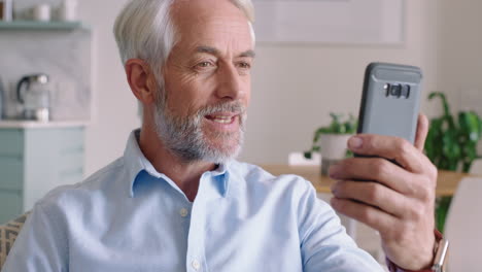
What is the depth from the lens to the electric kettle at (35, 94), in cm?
372.5
